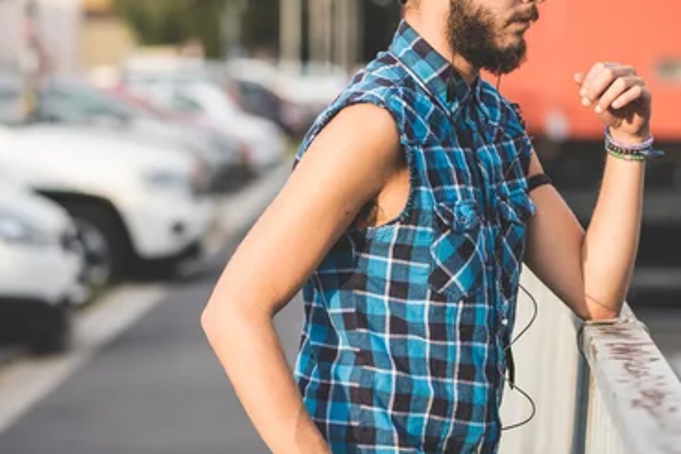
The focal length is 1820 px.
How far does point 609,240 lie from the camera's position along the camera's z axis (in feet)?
9.70

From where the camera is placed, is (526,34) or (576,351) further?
(576,351)

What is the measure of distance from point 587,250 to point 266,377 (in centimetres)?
75

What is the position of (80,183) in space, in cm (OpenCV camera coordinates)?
(-192, -32, 1341)

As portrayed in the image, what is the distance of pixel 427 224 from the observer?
253 centimetres

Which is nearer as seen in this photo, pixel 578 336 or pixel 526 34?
pixel 526 34

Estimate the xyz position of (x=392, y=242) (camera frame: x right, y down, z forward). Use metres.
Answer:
(0.07, 0.02, 2.52)

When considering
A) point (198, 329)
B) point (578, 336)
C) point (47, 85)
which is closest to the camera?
point (578, 336)

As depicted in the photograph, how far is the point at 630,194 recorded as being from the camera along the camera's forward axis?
296cm

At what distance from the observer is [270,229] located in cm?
245

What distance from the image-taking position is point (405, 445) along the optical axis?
2541 millimetres

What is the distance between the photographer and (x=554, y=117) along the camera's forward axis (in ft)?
126

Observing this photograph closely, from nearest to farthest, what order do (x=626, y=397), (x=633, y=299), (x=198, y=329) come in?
(x=626, y=397) < (x=198, y=329) < (x=633, y=299)

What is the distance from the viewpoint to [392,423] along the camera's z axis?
8.33 ft

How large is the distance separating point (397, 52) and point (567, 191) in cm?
3585

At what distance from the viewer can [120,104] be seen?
60.6 feet

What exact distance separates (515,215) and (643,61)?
40.4 metres

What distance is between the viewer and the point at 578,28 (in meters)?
42.4

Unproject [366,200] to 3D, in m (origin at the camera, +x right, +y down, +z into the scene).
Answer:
(0.04, -0.04, 2.48)

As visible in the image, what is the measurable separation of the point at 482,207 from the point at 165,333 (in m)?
9.79

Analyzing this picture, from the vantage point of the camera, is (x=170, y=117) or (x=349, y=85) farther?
(x=170, y=117)

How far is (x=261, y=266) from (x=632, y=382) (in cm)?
54

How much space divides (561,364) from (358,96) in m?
1.09
